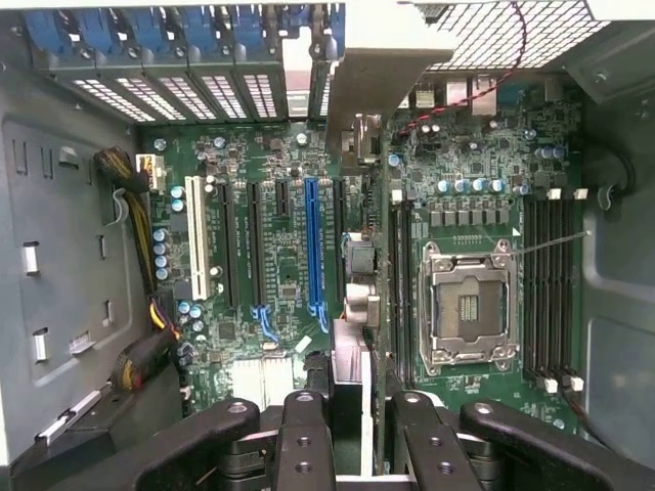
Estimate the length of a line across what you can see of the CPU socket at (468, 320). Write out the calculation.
True size ≈ 8.2 cm
Edge pixels: (465, 254), (470, 363)
Size in pixels = sqrt((470 - 465)^2 + (363 - 254)^2) = 109 px
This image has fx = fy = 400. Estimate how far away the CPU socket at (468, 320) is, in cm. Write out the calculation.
Depth = focal length * true size / size in pixels = 400 * 8.2 / 109 = 30.1 cm
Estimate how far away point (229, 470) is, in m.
0.095
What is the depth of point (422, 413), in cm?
10.2
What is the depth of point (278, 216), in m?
0.290
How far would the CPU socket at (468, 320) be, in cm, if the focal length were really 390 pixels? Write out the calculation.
Depth = focal length * true size / size in pixels = 390 * 8.2 / 109 = 29.3 cm
